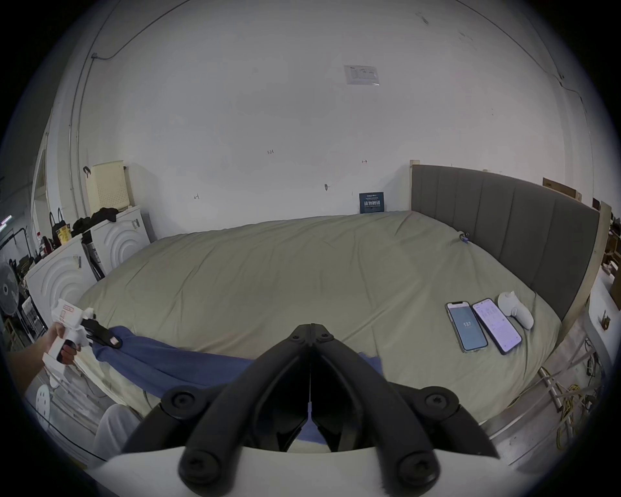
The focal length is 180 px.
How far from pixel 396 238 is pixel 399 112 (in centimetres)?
95.7

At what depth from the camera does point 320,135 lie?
1048 millimetres

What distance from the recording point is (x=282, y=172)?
3.784ft

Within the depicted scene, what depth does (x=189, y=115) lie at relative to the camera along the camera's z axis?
37.09 inches

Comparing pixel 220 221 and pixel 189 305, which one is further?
pixel 220 221

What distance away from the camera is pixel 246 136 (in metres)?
1.045

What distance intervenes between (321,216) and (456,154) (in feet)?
3.969

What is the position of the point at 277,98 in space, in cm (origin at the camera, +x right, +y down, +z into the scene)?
(-21.8, -98.8, 93.7)

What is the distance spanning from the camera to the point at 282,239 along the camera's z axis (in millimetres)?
868

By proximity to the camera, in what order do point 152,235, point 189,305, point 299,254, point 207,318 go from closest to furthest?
point 207,318
point 189,305
point 299,254
point 152,235

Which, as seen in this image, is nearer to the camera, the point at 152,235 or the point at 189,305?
the point at 189,305

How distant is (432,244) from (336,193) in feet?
2.492

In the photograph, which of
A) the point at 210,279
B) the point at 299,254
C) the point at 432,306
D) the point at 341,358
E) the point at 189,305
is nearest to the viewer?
the point at 341,358

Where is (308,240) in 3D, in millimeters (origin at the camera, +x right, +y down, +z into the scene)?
(-12, -35, 813)

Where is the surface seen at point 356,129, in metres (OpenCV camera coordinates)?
(0.301, -0.781, 1.020)

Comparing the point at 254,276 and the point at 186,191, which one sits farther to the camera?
the point at 186,191

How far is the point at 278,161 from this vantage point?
3.686 ft

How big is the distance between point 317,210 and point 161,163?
4.527 ft

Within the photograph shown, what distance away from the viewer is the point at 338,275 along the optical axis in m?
0.542

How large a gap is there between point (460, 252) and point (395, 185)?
2.631ft

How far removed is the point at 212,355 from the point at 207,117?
57.19 inches

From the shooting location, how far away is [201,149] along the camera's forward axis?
1070mm

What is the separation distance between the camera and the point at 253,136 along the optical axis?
1049 mm
